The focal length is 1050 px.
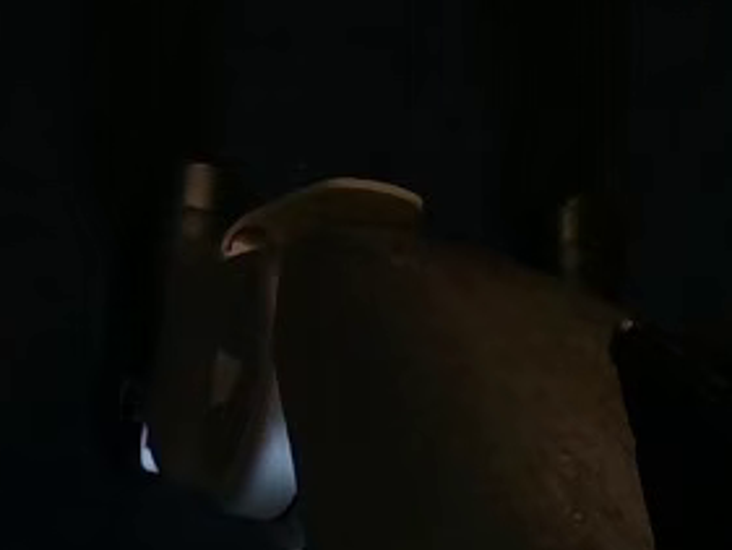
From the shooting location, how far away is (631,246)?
703 millimetres

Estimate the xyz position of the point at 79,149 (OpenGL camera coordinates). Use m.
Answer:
(-0.166, 0.072, -0.594)

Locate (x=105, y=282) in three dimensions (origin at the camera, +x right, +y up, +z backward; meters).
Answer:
(-0.154, -0.005, -0.609)

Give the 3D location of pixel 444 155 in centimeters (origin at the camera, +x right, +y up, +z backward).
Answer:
(4.7, 7.4, -65.5)

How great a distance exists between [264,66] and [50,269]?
0.570 ft

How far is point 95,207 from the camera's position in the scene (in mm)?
602

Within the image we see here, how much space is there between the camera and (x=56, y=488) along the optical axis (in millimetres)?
618

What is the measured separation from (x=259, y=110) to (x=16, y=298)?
0.593 ft

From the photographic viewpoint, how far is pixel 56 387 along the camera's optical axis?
609 millimetres

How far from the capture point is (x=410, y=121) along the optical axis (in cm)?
64.6

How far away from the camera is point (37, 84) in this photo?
58.1cm

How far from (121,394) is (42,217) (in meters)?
0.12

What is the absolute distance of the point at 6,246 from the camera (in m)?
0.59

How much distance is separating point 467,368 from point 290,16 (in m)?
0.48

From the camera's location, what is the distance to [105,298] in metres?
0.61

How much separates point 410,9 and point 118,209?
21.2 cm

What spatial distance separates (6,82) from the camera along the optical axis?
57.6 cm

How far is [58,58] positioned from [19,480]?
0.25 meters
